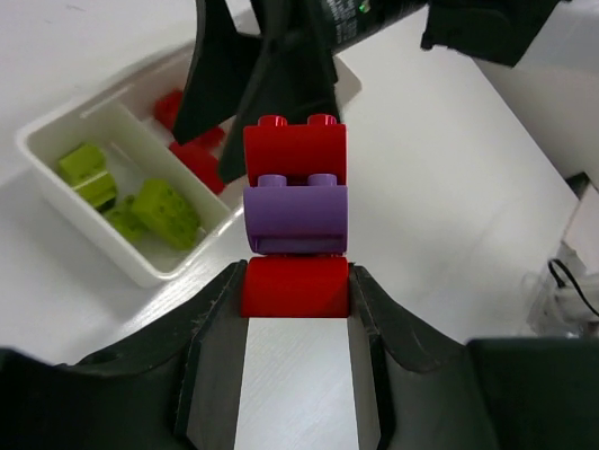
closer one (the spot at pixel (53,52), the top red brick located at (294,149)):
top red brick located at (294,149)
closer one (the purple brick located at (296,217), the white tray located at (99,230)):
purple brick
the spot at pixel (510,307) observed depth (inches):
23.6
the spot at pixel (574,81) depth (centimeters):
75.2
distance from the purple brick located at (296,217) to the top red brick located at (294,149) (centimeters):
2.1
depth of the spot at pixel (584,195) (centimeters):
80.0
